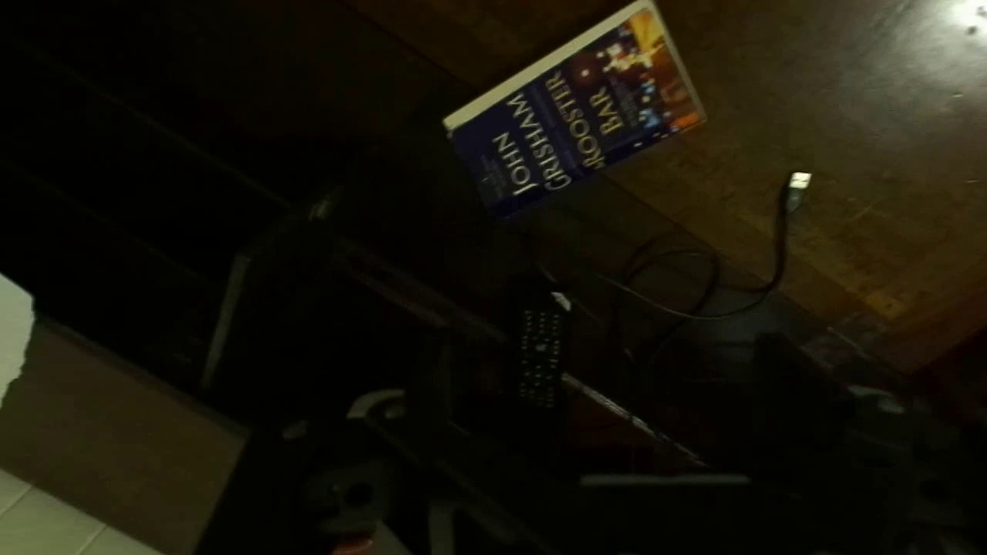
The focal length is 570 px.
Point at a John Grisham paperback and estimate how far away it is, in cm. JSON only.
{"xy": [601, 99], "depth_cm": 44.4}
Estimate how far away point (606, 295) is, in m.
0.580
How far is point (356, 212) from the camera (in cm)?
60.0
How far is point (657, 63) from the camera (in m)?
0.425
